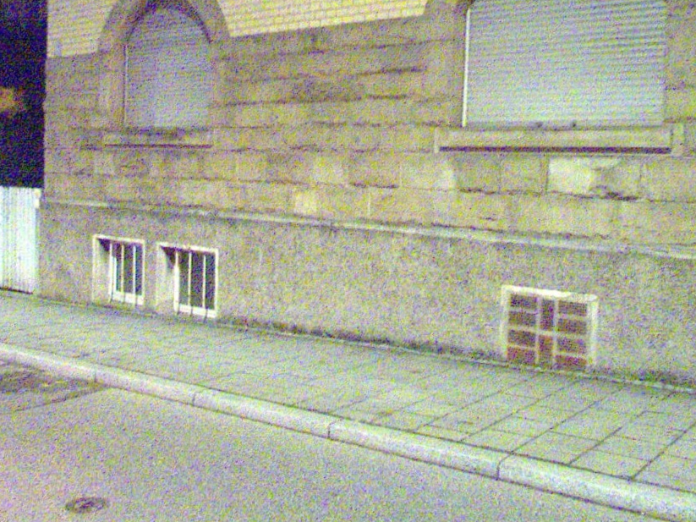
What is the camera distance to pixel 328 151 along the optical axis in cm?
782

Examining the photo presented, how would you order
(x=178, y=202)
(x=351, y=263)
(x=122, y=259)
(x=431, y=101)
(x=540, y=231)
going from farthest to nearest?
(x=122, y=259)
(x=178, y=202)
(x=351, y=263)
(x=431, y=101)
(x=540, y=231)

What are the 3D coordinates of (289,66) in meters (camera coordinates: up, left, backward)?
(1.82, 0.57, -8.01)

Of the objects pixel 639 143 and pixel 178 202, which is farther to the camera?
pixel 178 202

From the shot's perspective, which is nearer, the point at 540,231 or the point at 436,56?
the point at 540,231

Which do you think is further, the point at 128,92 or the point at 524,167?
the point at 128,92

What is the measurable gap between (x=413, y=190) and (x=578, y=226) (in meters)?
1.47

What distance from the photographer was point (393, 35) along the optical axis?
7277mm

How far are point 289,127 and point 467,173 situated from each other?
1.99 metres

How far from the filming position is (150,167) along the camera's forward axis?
9352 mm

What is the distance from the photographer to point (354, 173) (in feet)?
24.9

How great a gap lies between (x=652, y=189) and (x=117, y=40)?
6.40 meters

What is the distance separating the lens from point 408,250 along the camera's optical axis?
7.24 metres

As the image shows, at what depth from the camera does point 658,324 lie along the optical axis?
606cm

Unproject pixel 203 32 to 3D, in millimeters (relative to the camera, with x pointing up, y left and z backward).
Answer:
(2448, 1597, -9054)

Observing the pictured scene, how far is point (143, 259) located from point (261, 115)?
2.72m

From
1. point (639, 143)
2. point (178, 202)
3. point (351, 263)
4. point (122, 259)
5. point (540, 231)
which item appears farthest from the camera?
point (122, 259)

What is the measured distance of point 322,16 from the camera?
776cm

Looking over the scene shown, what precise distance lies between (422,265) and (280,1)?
2.93m

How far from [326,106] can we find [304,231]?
3.83 ft

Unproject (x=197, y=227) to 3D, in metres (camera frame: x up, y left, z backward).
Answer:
(0.35, 1.60, -8.85)

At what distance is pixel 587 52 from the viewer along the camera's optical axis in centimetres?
651

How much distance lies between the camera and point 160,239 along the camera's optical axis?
926cm
